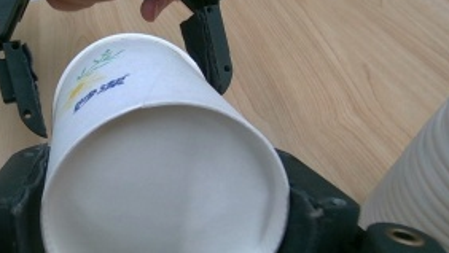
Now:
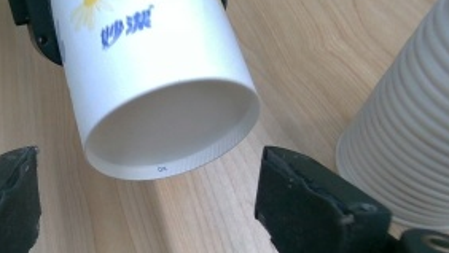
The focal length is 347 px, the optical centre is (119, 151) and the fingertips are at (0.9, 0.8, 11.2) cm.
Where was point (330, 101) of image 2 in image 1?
[342, 176]
